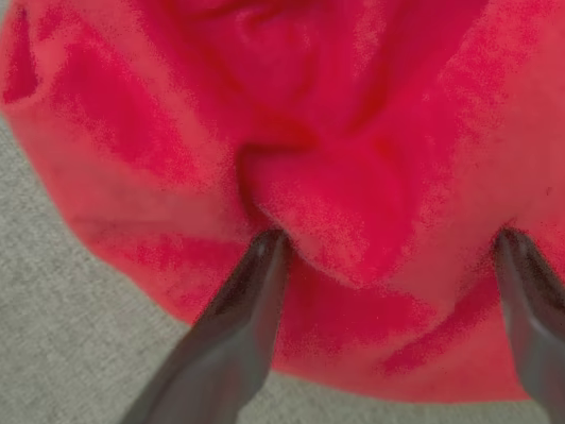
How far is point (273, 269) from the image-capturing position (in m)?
0.099

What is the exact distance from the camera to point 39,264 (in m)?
0.151

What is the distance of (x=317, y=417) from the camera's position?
0.141 m

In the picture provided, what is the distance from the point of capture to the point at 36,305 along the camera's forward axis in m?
0.152

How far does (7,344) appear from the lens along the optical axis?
0.507 feet

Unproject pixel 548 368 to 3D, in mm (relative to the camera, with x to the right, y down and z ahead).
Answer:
(40, 24, 71)

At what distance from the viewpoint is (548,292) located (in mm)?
79

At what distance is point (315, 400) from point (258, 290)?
0.062m

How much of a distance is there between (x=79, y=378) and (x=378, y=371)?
0.270ft

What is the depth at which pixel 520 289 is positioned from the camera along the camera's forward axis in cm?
8.2

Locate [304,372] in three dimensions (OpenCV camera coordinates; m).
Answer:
(0.006, 0.040, 0.129)

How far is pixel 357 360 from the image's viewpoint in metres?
0.122

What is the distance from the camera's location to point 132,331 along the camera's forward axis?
5.82 inches

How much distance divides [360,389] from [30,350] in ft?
0.296

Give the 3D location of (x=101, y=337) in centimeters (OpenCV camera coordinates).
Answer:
(-4.8, 3.4, 14.9)
